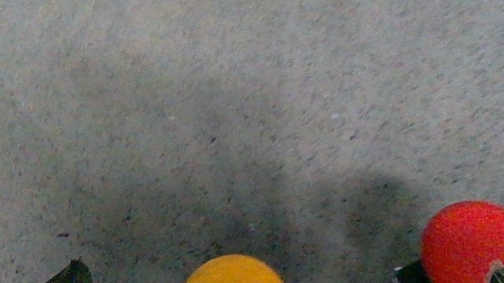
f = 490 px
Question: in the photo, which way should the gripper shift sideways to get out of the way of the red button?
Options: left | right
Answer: left

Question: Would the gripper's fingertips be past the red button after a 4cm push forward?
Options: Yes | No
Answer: No

